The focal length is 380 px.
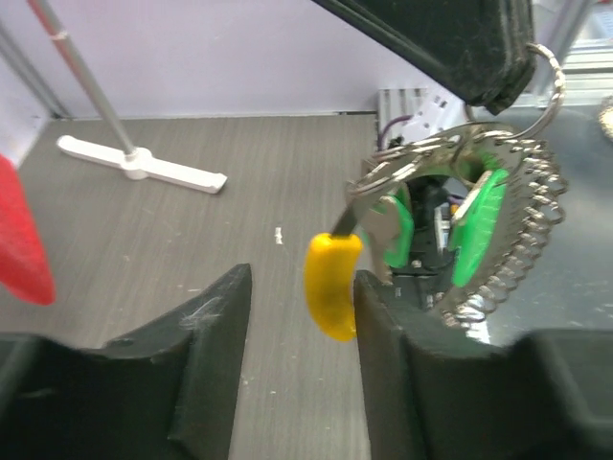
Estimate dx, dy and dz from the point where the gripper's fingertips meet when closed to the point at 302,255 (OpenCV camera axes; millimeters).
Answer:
(-5, 19, 414)

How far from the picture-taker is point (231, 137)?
72.2 cm

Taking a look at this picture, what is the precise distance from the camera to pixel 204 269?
565 mm

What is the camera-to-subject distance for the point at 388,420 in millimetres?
86

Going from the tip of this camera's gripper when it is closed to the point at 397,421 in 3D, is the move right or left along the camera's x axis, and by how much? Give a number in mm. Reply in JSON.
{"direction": "right", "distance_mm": 21}

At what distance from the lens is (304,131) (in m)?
0.711

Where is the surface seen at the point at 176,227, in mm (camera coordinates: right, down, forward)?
(-214, -7, 614)

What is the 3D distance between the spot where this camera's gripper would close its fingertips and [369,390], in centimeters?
5.3

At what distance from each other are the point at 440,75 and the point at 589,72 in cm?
85.8

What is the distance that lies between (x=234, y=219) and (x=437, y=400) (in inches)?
22.58

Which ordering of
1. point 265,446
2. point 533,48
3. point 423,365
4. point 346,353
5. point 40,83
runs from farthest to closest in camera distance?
point 40,83 > point 346,353 > point 265,446 > point 533,48 > point 423,365

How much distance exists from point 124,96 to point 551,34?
0.823 m

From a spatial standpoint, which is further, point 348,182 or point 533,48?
point 348,182

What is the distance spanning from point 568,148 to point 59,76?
0.986m

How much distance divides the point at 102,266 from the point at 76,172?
0.239 metres

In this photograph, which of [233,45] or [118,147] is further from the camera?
[118,147]

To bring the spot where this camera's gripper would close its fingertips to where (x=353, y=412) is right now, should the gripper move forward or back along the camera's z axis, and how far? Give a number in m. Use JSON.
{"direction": "forward", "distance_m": 0.290}

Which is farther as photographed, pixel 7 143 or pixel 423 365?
pixel 7 143

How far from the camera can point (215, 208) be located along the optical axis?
0.628 meters

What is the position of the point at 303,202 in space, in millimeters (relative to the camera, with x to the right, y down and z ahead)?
(-7, -48, 618)

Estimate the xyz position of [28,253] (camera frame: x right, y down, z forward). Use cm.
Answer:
(-30.0, 2.3, 39.8)

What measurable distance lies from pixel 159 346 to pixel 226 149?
67.1 centimetres

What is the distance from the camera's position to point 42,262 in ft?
1.367

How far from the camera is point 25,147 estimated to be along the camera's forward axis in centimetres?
76.2

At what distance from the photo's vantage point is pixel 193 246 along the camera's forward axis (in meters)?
0.590

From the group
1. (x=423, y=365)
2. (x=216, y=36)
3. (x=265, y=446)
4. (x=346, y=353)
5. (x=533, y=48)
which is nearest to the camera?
(x=423, y=365)

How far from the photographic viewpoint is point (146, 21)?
2.170 ft
